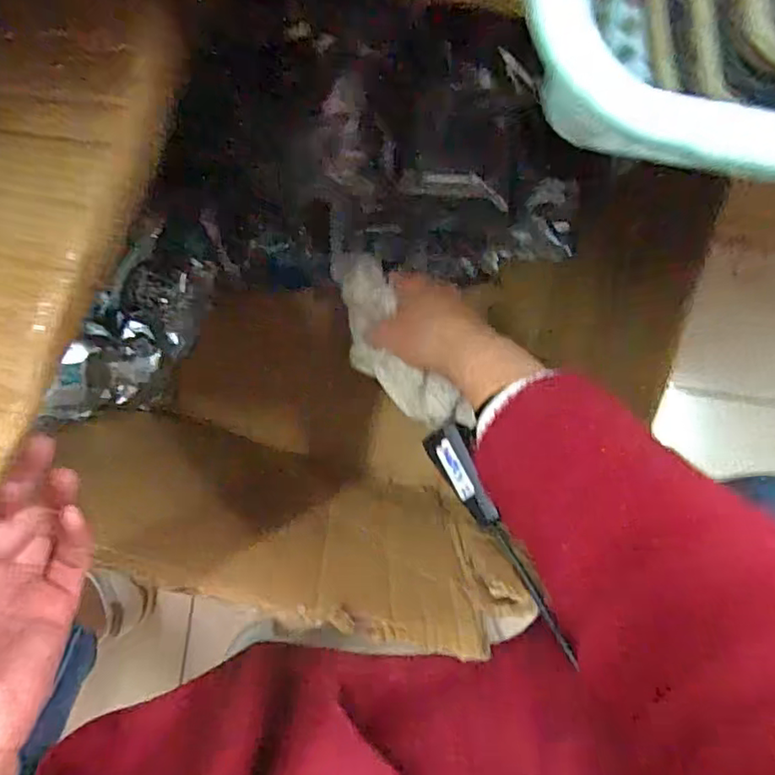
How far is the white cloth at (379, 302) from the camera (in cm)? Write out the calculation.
Opposite edges: (337, 261), (441, 426)
Real size: about 14.7 cm
Apparent size = sqrt((441 - 337)^2 + (426 - 261)^2) = 195 px
Focal length: about 600 px
Depth = focal length * real size / apparent size = 600 * 14.7 / 195 = 45.2 cm
